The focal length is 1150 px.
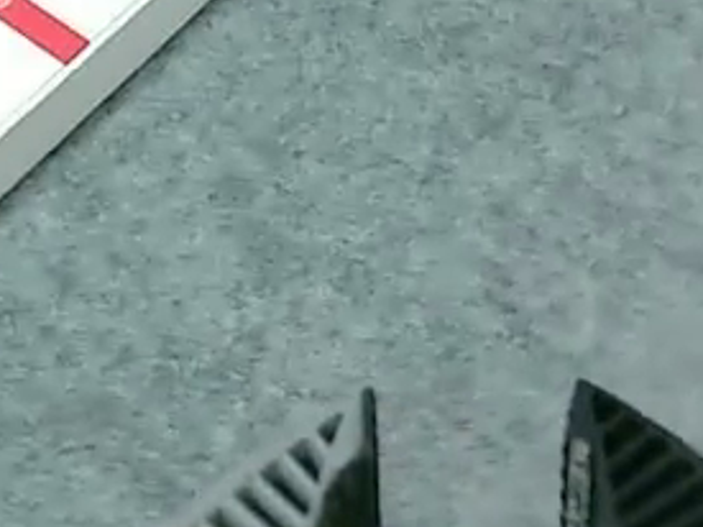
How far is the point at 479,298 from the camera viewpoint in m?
0.303

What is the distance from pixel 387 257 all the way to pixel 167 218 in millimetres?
60

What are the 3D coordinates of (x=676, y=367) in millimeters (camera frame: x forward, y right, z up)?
(293, 84, -27)

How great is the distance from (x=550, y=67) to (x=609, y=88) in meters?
0.018

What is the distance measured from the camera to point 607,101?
0.328 metres

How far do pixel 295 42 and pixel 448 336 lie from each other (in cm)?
10.3

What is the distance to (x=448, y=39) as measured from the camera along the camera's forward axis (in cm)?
33.9

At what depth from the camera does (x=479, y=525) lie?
27.8 centimetres

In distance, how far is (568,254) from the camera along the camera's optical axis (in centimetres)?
30.8

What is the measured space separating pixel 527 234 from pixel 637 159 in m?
0.040

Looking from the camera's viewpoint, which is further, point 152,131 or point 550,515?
point 152,131

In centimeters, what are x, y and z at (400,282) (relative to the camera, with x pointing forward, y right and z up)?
(30.6, 1.3, -0.5)

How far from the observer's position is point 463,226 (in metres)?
0.312

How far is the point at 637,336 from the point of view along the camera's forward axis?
297mm

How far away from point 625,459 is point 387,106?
0.731 feet

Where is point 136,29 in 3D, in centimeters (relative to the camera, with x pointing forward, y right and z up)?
(32.6, -5.9, 6.5)

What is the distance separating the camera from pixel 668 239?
308mm

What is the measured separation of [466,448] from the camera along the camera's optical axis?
0.286 m

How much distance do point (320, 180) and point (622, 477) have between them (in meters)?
0.213
